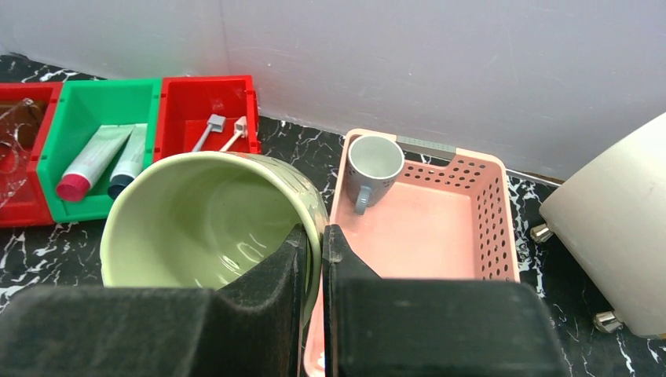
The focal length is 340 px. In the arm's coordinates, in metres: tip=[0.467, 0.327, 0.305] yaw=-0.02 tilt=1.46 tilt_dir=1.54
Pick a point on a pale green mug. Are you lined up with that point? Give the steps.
Pale green mug: pixel (206, 212)
Spot straight below the gripper: (315, 232)
Error right in the picture ≈ -0.057 m
Error up in the picture ≈ 0.024 m
Picture right, in the arm's axes = (cos(yaw), sin(yaw)) = (cos(-0.02), sin(-0.02)) = (1.000, -0.020)
Picture up, in the arm's axes = (-sin(yaw), cos(yaw)) = (0.020, 1.000)
Move = error right × picture right + error up × picture up = -0.057 × (1.000, -0.020) + 0.024 × (0.020, 1.000) = (-0.057, 0.025) m
New position = tip + move = (0.467, 0.327) + (-0.057, 0.025) = (0.410, 0.352) m
Length of the move = √((-0.057)² + 0.025²) = 0.062 m
Lined up (within 0.02 m)? 0.062 ≥ 0.02, so no
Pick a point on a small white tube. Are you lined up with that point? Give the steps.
Small white tube: pixel (89, 165)
Spot straight below the gripper: (315, 232)
Error right in the picture ≈ -0.272 m
Error up in the picture ≈ 0.189 m
Picture right, in the arm's axes = (cos(yaw), sin(yaw)) = (cos(-0.02), sin(-0.02)) = (1.000, -0.020)
Picture up, in the arm's axes = (-sin(yaw), cos(yaw)) = (0.020, 1.000)
Move = error right × picture right + error up × picture up = -0.272 × (1.000, -0.020) + 0.189 × (0.020, 1.000) = (-0.268, 0.194) m
New position = tip + move = (0.467, 0.327) + (-0.268, 0.194) = (0.199, 0.521) m
Length of the move = √((-0.268)² + 0.194²) = 0.331 m
Lined up (within 0.02 m)? 0.331 ≥ 0.02, so no
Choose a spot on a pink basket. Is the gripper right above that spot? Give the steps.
Pink basket: pixel (433, 233)
Spot straight below the gripper: (315, 232)
Error right in the picture ≈ 0.166 m
Error up in the picture ≈ 0.139 m
Picture right, in the arm's axes = (cos(yaw), sin(yaw)) = (cos(-0.02), sin(-0.02)) = (1.000, -0.020)
Picture up, in the arm's axes = (-sin(yaw), cos(yaw)) = (0.020, 1.000)
Move = error right × picture right + error up × picture up = 0.166 × (1.000, -0.020) + 0.139 × (0.020, 1.000) = (0.169, 0.136) m
New position = tip + move = (0.467, 0.327) + (0.169, 0.136) = (0.636, 0.463) m
Length of the move = √(0.169² + 0.136²) = 0.217 m
Lined up (within 0.02 m)? 0.217 ≥ 0.02, so no
